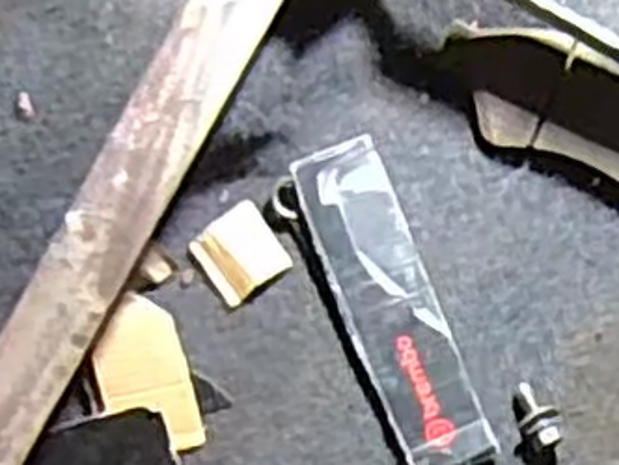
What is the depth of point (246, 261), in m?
0.59
